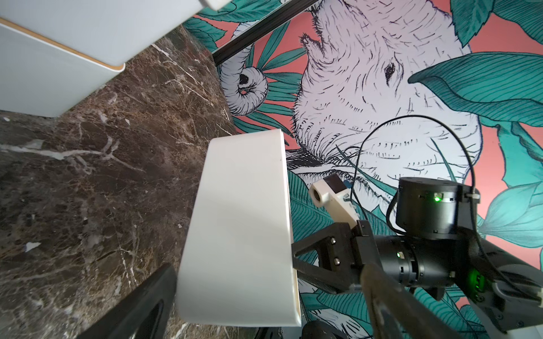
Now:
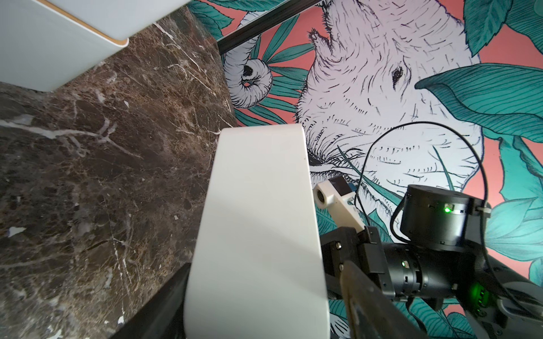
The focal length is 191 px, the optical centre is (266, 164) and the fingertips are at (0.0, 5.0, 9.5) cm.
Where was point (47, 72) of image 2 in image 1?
[53, 99]
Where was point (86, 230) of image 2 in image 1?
[95, 242]
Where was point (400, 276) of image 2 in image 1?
[396, 267]
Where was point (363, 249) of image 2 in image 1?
[356, 242]
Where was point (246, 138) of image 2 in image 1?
[232, 145]
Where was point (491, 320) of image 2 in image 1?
[490, 304]
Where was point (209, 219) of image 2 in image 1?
[199, 221]
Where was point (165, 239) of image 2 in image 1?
[169, 247]
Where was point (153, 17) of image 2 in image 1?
[148, 41]
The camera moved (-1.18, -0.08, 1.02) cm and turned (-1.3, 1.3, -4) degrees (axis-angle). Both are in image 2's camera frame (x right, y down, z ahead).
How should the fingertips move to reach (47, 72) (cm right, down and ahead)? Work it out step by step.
In image 1: (53, 99)
Lens distortion: small
Without the rotation = (53, 99) rotated by (1.3, -1.3, 4) degrees = (46, 77)
Disparity in y = 77 - 72 = 5 px, too small to triangulate
Estimated depth: about 15.5 cm
Right of the camera: about -17.9 cm
Down from the camera: about -7.0 cm
Offset = (right, down, depth) - fingertips = (-17.9, -7.0, 15.5) - (0.0, 5.0, 9.5) = (-17.9, -12.0, 6.0) cm
Between the fingers? no
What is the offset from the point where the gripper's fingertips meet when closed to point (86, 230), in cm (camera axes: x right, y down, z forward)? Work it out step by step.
In image 1: (95, 242)
Lens distortion: small
Without the rotation = (95, 242) rotated by (1.3, -1.3, 4) degrees = (84, 226)
Disparity in y = 226 - 230 = -4 px, too small to triangulate
Estimated depth: about 17.4 cm
Right of the camera: about -16.5 cm
Down from the camera: about 5.7 cm
Offset = (right, down, depth) - fingertips = (-16.5, 5.7, 17.4) - (0.0, 5.0, 9.5) = (-16.5, 0.7, 7.9) cm
Between the fingers? no
